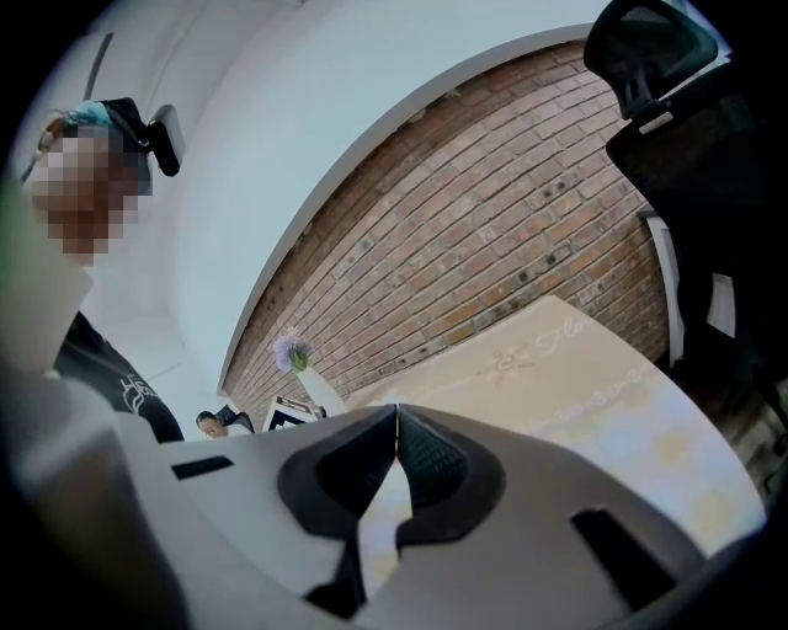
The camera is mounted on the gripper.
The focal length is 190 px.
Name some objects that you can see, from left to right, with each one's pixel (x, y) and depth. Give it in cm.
- purple flower: [291, 351]; 51.8 cm
- white vase: [315, 385]; 55.1 cm

